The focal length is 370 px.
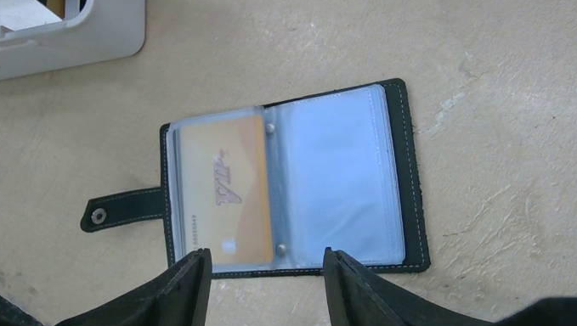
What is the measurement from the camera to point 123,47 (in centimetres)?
25.0

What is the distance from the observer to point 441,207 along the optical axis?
198mm

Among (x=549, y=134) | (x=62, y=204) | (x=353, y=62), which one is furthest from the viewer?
(x=62, y=204)

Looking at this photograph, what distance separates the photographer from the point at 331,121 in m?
0.21

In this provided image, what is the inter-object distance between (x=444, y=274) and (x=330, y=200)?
7.1 cm

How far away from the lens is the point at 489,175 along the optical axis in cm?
19.4

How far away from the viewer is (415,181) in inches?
7.80

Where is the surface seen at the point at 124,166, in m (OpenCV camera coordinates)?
(-0.117, 0.003, 0.258)

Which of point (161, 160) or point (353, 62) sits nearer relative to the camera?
point (353, 62)

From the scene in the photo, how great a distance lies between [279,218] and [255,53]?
0.349 feet

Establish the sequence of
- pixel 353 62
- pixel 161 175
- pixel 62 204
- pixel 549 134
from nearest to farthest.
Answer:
pixel 549 134 → pixel 353 62 → pixel 161 175 → pixel 62 204

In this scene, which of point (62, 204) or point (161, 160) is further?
point (62, 204)

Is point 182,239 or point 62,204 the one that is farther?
point 62,204

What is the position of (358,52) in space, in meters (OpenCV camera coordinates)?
(0.040, -0.065, 0.220)

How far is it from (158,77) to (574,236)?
0.26m

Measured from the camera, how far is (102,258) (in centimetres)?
25.5

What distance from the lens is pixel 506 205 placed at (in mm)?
190

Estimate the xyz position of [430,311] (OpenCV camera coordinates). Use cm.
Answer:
(3.1, 3.2, 8.0)

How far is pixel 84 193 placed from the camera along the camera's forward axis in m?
0.27

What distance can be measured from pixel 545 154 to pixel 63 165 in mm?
313

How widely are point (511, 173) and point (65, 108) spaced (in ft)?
0.99

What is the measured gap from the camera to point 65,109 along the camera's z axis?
27.9cm
